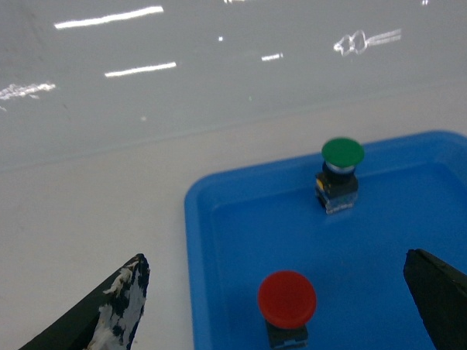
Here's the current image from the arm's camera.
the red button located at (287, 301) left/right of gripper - right
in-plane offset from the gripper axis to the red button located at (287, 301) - right 0.6 in / down 3.6 in
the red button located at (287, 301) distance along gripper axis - 2.4 in
